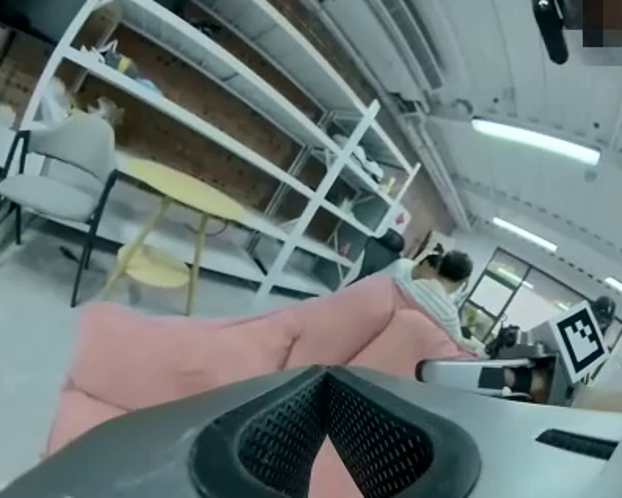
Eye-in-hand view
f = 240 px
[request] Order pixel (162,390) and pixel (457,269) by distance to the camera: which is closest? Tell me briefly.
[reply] Pixel (162,390) is closer.
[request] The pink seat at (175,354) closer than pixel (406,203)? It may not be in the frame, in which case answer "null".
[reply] yes
